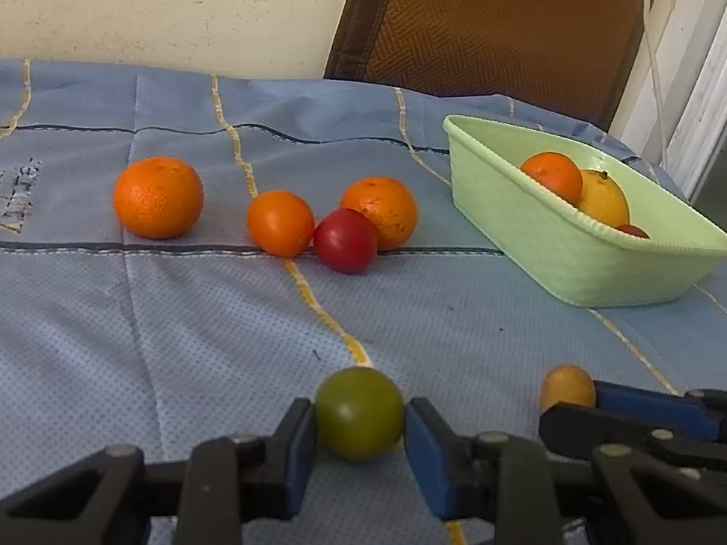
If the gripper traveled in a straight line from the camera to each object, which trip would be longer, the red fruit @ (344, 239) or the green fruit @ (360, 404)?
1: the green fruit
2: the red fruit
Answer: 2: the red fruit
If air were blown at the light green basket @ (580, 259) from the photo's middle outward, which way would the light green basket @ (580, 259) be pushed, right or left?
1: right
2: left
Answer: 1: right
